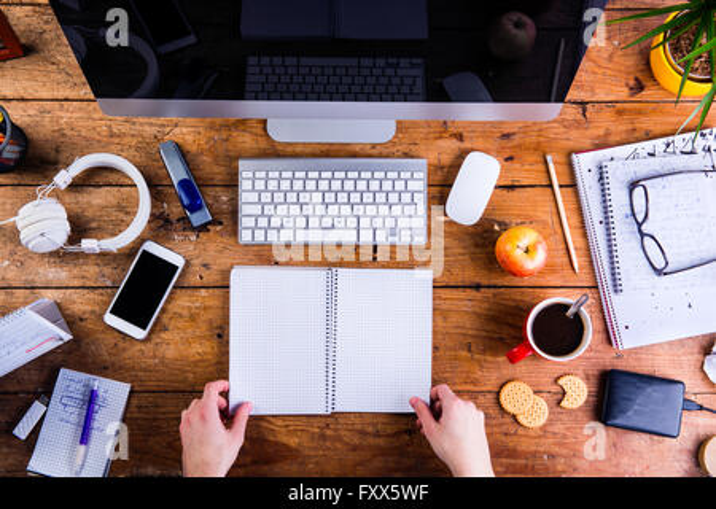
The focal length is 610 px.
**Question:** Say which is physically larger, the pencil or the white keyboard.
**Answer:** the white keyboard

**Question:** Say which is physically larger, the monitor stand or the white notepad at x=330, y=339.
**Answer:** the white notepad

**Question:** What's the straight distance from the white keyboard at x=333, y=201 over to the grid paper page at x=279, y=339?
**Answer:** 21.6 cm

**Question:** What's your best estimate of how long the grid paper page at x=279, y=339 is?
**Answer:** 21.1 cm

**Question:** Does the headphone headband stretch wider than 20 cm?
**Answer:** no

**Question:** Please work out how wide the pencil is.
**Answer:** 0.8 cm

**Question:** narrower than 30 cm, the grid paper page at x=279, y=339?
**Answer:** yes

